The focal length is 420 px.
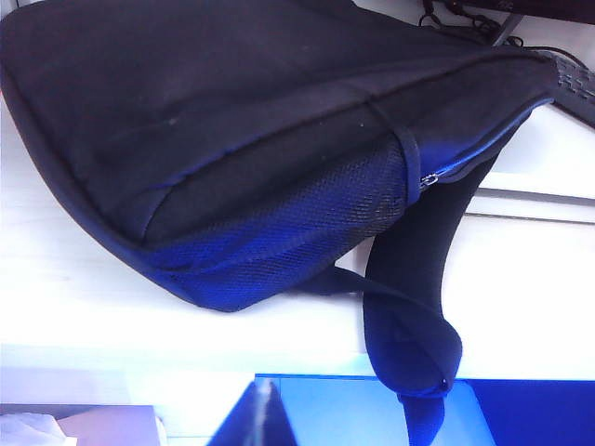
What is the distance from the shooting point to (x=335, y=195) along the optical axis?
0.804 ft

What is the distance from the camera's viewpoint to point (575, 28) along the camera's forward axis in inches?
27.69

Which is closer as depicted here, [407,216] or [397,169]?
[397,169]

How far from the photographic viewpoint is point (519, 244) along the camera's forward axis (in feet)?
1.293

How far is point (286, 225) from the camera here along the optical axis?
23.9 cm

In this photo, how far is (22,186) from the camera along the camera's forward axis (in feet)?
1.110

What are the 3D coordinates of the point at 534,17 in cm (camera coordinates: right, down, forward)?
(36.3, -32.9, 67.1)

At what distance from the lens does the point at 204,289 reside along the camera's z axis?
0.257m

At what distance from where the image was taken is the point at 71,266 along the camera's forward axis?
0.945ft

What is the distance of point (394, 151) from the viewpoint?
25.7 centimetres

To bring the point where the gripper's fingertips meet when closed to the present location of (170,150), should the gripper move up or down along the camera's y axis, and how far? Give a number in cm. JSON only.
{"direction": "up", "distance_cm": 8.0}

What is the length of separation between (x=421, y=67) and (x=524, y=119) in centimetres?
9.6

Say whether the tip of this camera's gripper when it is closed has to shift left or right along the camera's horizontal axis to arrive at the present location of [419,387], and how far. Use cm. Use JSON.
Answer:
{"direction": "right", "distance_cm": 7.6}

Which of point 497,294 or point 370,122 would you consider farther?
point 497,294

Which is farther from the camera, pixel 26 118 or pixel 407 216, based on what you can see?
pixel 407 216

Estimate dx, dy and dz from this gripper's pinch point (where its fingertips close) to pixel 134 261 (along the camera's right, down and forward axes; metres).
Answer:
(-0.086, -0.017, 0.141)

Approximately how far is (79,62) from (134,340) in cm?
19.1

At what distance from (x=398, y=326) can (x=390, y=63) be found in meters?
0.190

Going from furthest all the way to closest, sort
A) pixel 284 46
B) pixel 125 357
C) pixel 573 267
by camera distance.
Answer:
pixel 573 267, pixel 284 46, pixel 125 357

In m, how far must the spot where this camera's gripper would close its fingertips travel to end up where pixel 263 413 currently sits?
0.013

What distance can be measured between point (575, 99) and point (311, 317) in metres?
0.464

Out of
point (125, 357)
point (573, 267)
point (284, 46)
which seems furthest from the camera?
point (573, 267)

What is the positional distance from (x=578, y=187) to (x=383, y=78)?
0.241 metres

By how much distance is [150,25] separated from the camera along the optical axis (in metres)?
0.309

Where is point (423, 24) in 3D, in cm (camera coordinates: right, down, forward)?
(18.6, -31.5, 66.8)

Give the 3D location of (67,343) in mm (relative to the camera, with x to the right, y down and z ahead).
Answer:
(-140, 70, 249)

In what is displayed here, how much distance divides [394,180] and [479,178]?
132mm
